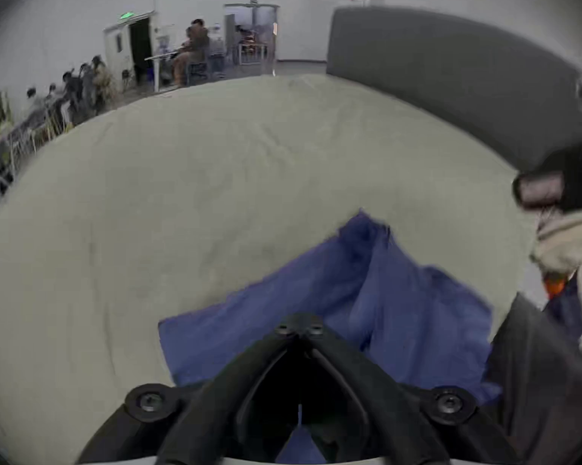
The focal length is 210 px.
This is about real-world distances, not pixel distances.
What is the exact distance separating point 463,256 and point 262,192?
0.309 metres

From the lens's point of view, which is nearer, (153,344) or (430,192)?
(153,344)

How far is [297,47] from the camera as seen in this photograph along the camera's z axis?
5.375 m

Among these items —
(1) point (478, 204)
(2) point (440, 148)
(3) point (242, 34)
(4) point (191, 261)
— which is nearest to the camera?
(4) point (191, 261)

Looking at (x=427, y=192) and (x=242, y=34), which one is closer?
(x=427, y=192)

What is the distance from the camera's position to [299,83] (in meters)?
0.870

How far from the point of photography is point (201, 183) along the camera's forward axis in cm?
32.4

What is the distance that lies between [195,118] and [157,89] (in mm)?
3918

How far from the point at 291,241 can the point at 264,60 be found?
296.95 inches

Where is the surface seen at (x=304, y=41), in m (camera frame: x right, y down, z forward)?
(0.390, -6.360, 5.277)

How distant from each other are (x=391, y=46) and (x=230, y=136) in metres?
0.946

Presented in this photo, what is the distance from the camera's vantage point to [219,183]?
0.324 metres

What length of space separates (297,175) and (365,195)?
115 mm

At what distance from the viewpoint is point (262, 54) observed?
208.15 inches

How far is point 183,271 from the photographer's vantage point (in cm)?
22.0

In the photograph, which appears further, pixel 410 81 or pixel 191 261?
pixel 410 81

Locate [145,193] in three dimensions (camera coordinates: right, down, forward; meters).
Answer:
(-0.244, -0.061, 0.305)

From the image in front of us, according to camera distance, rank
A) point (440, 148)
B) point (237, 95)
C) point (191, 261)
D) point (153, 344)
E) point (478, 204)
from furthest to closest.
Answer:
point (237, 95) > point (440, 148) > point (478, 204) > point (191, 261) > point (153, 344)

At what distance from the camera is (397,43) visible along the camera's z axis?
653 millimetres

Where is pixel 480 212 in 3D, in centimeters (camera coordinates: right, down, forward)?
(35.8, -3.1, 30.3)

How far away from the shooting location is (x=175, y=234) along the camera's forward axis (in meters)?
0.254

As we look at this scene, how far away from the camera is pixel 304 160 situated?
14.82 inches

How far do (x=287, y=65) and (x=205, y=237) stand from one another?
706.4 centimetres
